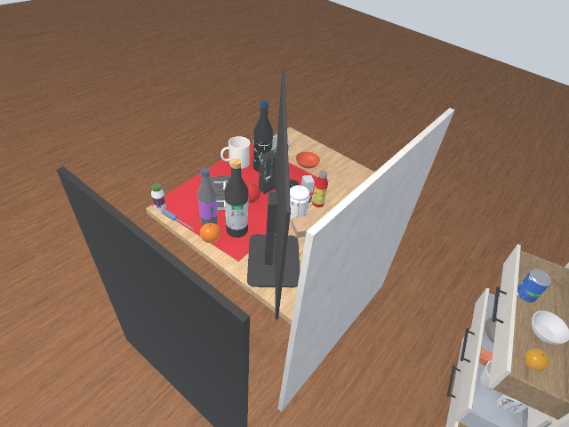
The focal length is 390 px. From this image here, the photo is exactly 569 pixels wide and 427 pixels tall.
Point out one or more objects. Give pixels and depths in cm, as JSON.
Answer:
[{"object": "bowl", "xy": [308, 159], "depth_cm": 173.6}, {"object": "box", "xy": [301, 225], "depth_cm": 140.3}, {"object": "jar", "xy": [299, 201], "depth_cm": 139.3}, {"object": "bottle", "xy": [158, 197], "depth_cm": 140.7}]

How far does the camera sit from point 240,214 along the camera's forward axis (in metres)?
1.308

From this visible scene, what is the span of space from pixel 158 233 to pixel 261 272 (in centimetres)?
117.4

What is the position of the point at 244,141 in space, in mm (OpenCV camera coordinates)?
(-169, -301, 1663)

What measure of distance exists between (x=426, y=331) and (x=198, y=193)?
1325 millimetres

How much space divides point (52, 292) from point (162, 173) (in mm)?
980

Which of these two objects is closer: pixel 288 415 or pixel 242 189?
pixel 242 189

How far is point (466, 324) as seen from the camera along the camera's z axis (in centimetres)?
195.3

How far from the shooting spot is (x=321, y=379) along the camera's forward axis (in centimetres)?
171.0

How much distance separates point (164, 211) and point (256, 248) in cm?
36.2

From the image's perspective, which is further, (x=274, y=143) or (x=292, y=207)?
(x=274, y=143)

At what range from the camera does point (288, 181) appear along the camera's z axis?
2.632 ft

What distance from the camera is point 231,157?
163.6cm

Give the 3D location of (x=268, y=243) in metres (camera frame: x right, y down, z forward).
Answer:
(-0.048, 0.092, 1.218)

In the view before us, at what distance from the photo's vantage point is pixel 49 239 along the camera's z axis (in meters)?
2.170

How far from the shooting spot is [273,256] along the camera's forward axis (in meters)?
1.318

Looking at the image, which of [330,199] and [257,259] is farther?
[330,199]

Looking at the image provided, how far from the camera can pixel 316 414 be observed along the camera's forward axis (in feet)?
5.261
